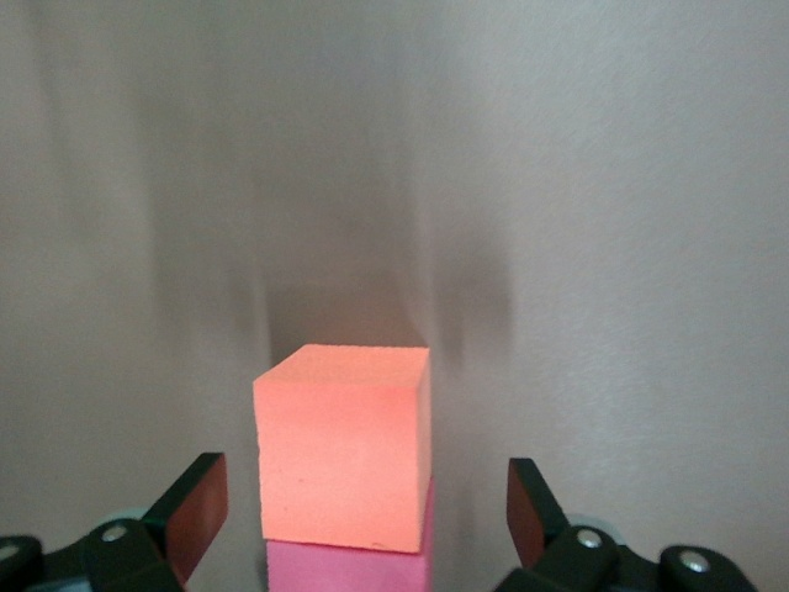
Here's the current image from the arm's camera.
For this image, determine the depth of the orange block. (in cm) Roughly is fine. Spell it out.
=> Seventeen centimetres
